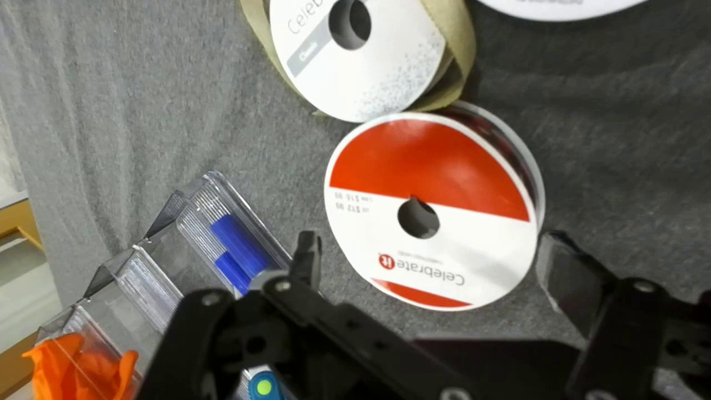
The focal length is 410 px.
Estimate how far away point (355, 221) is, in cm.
20.1
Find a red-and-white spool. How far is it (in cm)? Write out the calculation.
Location: (446, 209)
Opposite edges: (329, 161), (532, 262)
Apparent size = sqrt((532 - 329)**2 + (262 - 161)**2) = 227 px
Physical size ~ 9.8 cm
Depth = focal length * physical size / apparent size = 410 * 9.8 / 227 = 17.7 cm
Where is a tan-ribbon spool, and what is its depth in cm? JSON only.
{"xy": [377, 67], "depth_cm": 16.7}
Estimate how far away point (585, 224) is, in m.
0.177
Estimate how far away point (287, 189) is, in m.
0.260
